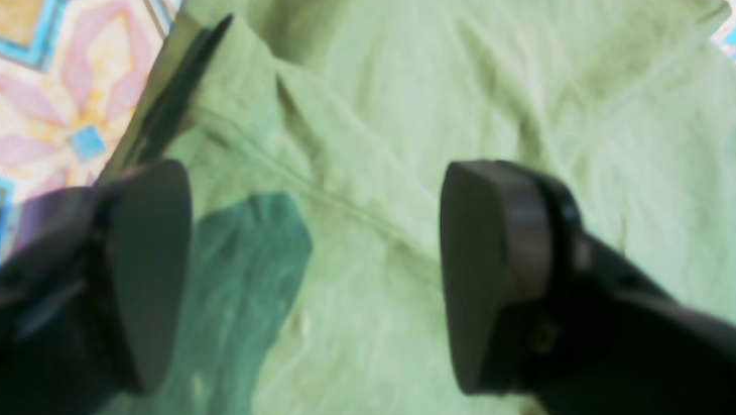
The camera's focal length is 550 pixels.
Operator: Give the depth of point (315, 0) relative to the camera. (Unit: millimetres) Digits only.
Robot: 184
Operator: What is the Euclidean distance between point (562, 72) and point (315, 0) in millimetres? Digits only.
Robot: 144
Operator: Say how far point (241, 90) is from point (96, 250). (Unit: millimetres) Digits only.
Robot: 100
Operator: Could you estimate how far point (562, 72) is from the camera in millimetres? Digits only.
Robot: 275
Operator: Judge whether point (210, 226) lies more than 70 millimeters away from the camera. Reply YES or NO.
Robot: YES
